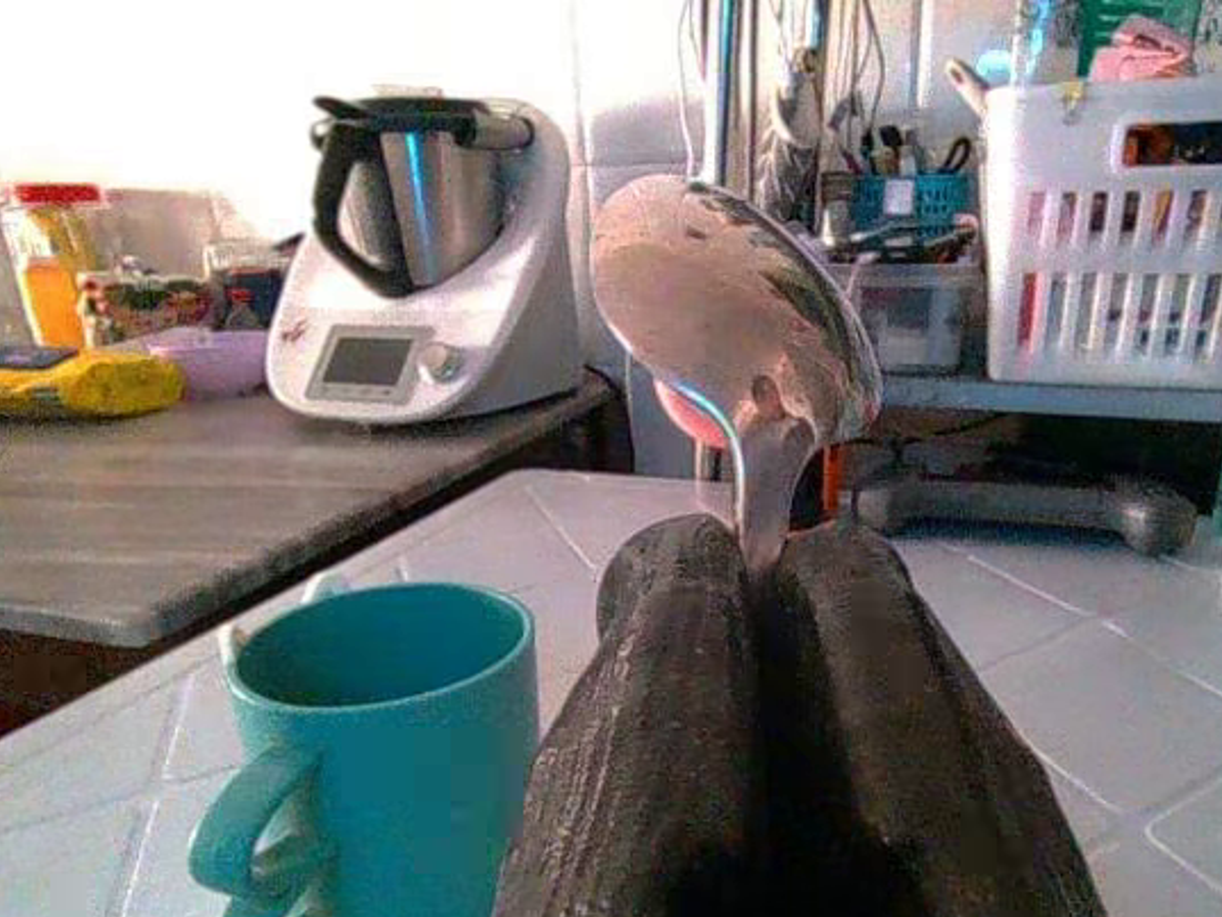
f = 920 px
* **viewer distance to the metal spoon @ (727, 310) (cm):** 12.1
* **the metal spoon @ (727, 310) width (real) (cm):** 3.0
